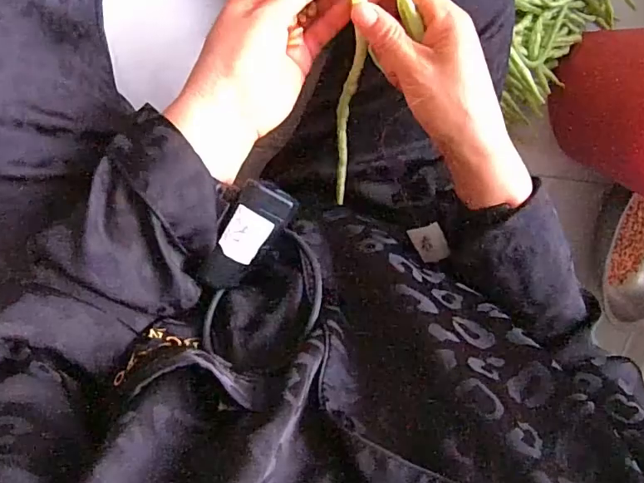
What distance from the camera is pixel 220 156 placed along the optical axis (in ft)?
0.95

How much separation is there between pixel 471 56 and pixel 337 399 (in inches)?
8.06

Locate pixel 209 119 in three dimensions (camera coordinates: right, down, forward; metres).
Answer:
(-0.061, -0.068, 0.275)

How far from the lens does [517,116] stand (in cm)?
59.1

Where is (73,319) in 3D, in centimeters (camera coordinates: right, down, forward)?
(-13.1, 4.3, 24.7)

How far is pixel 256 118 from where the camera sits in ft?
0.98

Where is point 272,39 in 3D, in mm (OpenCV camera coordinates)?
(-25, -118, 281)

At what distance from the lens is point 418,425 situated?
219 millimetres

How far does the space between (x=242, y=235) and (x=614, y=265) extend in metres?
0.69

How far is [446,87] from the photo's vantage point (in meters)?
0.28

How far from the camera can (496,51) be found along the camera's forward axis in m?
0.38

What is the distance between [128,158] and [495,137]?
21.4 cm

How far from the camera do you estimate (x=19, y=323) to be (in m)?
0.23

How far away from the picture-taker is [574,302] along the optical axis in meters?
0.32

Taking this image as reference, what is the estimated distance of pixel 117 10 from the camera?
43.0cm
